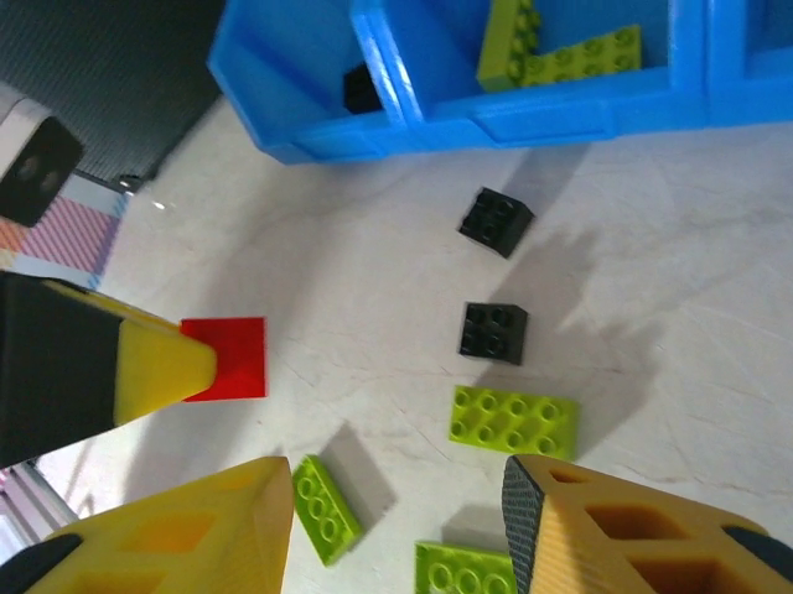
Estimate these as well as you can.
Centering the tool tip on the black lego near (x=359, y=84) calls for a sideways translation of 1 in left.
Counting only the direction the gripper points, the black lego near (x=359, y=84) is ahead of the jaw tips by 13 in.
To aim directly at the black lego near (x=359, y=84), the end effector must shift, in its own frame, up.
